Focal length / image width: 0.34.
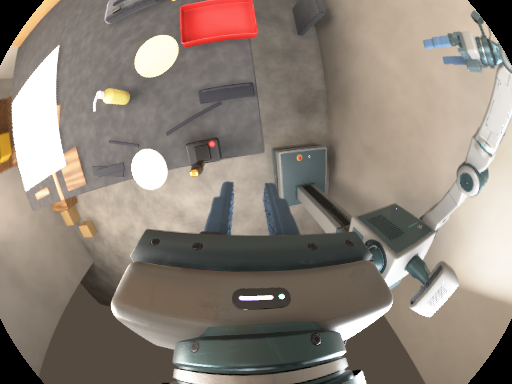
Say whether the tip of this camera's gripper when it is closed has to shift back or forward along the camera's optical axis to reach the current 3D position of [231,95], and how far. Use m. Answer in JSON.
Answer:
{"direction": "forward", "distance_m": 0.431}

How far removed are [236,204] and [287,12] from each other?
2.072 meters

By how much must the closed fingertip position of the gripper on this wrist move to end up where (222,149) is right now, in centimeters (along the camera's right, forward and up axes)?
(-13.1, 52.2, 17.5)

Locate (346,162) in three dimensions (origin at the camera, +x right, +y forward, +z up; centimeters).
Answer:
(80.6, 137.3, 26.3)

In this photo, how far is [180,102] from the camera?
1.910ft

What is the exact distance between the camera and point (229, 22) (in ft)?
1.518

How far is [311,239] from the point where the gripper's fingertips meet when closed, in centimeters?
9.6

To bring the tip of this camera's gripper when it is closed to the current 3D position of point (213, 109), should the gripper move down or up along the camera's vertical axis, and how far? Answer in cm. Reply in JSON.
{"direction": "up", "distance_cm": 32.8}

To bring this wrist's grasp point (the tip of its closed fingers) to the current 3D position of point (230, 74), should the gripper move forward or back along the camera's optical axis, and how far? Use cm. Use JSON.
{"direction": "forward", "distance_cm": 40.5}

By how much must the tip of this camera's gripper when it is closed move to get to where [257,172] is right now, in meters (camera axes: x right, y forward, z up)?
(0.021, 1.453, 0.183)

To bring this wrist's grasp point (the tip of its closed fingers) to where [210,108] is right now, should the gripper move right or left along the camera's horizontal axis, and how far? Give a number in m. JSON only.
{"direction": "left", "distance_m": 0.172}

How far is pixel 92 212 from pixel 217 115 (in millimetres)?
2175

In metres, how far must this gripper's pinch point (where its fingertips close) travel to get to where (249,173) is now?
1.456

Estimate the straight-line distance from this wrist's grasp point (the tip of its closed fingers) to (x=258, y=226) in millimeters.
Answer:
1732

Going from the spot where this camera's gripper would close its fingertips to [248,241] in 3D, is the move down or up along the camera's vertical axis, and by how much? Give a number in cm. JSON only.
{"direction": "down", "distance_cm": 2.2}

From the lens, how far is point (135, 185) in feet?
4.818

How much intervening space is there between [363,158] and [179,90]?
1278 millimetres

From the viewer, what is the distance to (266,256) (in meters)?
0.066

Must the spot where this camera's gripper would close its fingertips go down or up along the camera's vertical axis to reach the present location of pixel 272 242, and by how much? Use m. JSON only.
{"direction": "down", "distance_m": 0.023}

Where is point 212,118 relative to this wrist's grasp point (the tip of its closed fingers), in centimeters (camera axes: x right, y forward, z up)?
(-16.7, 46.7, 29.3)
